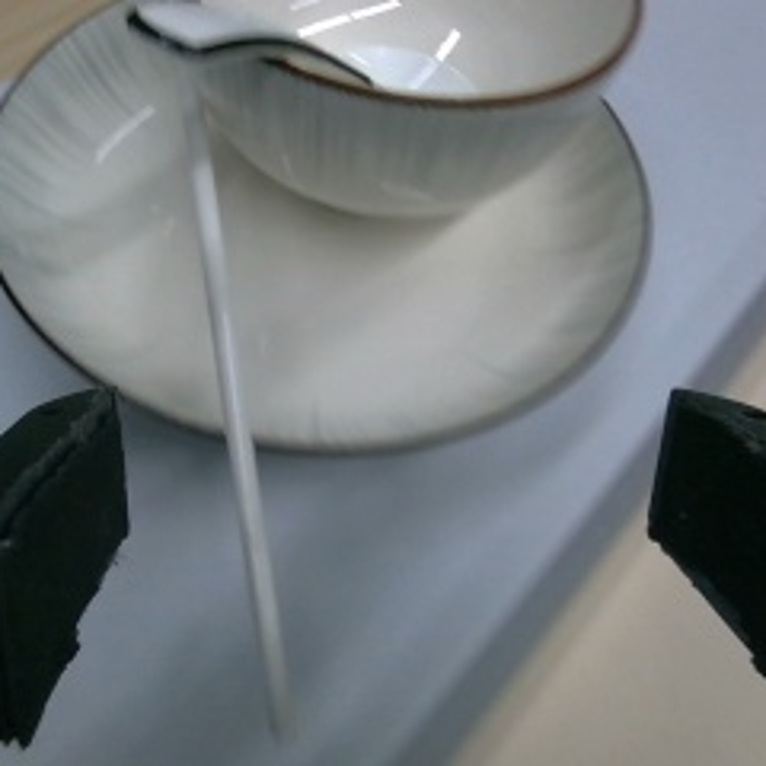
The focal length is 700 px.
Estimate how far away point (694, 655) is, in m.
0.163
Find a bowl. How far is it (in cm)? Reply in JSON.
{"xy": [489, 71], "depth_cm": 20.6}
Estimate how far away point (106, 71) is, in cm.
21.2
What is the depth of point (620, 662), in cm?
16.1
